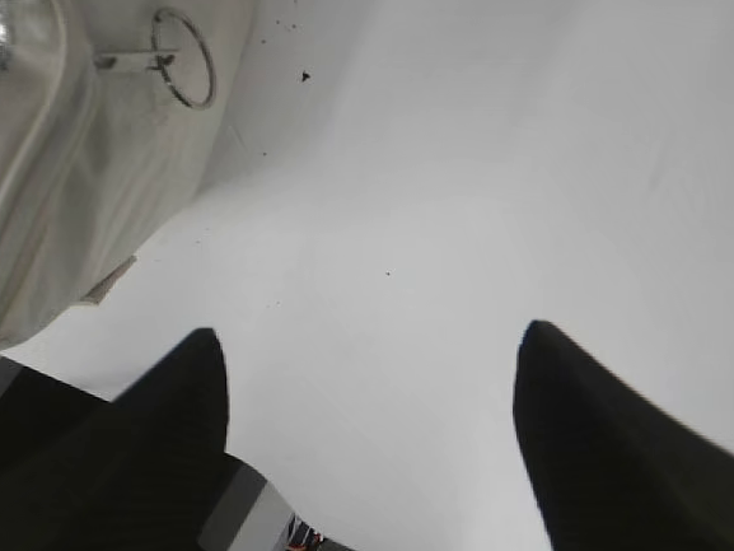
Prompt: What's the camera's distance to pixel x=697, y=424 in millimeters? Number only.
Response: 277

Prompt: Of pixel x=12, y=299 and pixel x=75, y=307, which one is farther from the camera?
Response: pixel x=75, y=307

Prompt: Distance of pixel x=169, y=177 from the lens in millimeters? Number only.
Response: 212

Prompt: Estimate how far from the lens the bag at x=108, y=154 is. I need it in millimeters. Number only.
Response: 170

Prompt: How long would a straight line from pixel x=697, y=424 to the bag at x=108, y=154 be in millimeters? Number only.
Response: 260

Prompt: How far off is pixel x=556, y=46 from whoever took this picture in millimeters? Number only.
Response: 227

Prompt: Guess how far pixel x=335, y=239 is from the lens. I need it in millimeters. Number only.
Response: 277

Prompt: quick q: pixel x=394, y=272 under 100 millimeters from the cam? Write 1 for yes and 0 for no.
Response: 0

